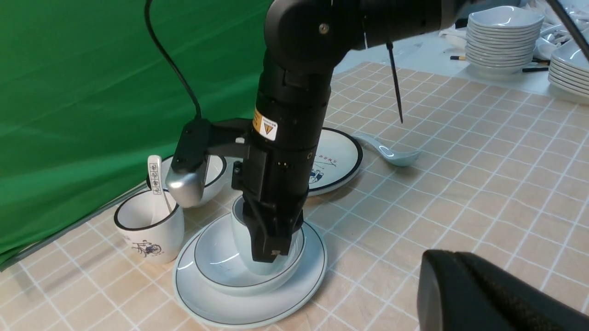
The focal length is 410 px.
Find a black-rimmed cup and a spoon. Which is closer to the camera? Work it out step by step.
Black-rimmed cup: at (154, 236), depth ≈ 47.4 cm
Spoon: at (401, 159), depth ≈ 63.4 cm
Compare the depths: 47.4 < 63.4
Answer: black-rimmed cup
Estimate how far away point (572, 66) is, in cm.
73.5
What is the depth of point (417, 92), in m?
0.85
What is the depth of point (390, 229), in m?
0.53
